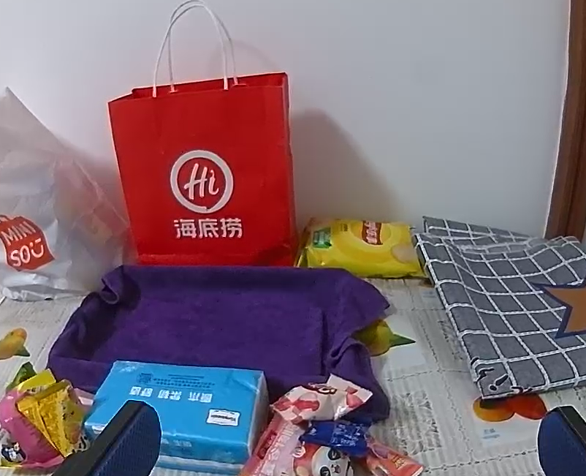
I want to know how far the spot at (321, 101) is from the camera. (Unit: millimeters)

The depth is 641 mm.

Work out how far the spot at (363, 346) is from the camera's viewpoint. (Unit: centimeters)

44.3 cm, roughly.

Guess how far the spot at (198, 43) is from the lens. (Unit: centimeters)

Its depth is about 60.4 cm.

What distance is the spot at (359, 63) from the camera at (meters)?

Around 0.616 m.

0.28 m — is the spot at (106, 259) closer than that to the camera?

No.

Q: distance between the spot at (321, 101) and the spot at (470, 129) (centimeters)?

roughly 23.4 cm

